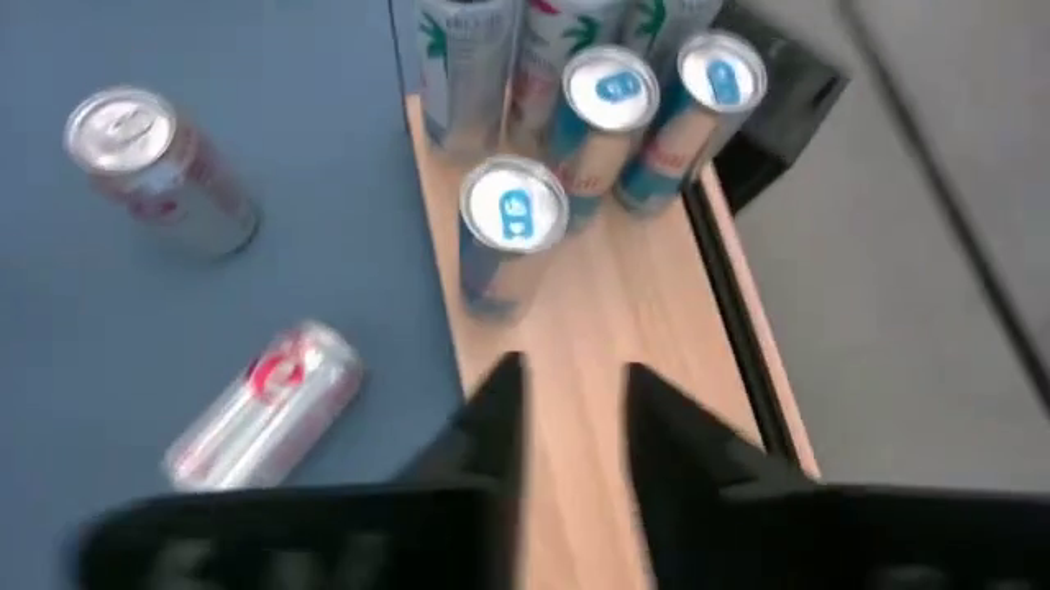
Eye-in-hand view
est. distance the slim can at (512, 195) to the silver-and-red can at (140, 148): 21.0 cm
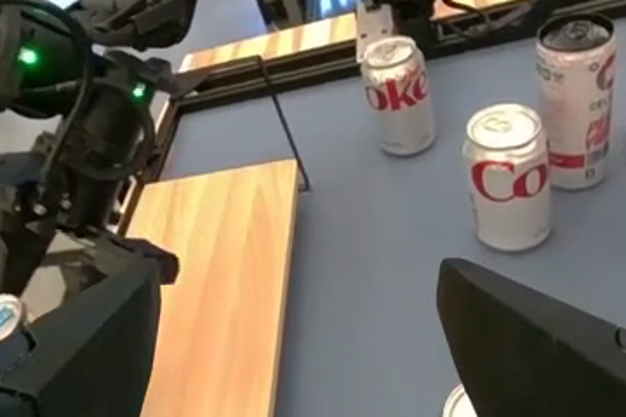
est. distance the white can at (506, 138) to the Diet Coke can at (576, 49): 9.4 cm
